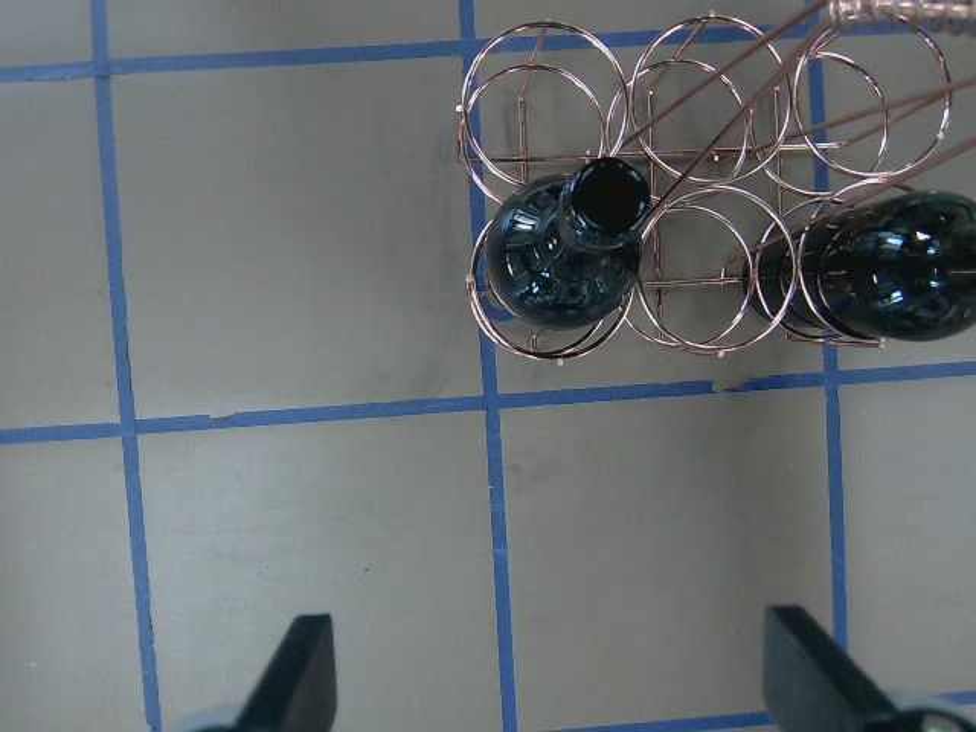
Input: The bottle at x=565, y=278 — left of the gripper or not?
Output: no
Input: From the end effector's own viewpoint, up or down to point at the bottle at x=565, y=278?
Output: up
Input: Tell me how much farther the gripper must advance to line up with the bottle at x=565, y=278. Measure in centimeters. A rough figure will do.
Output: 15 centimeters
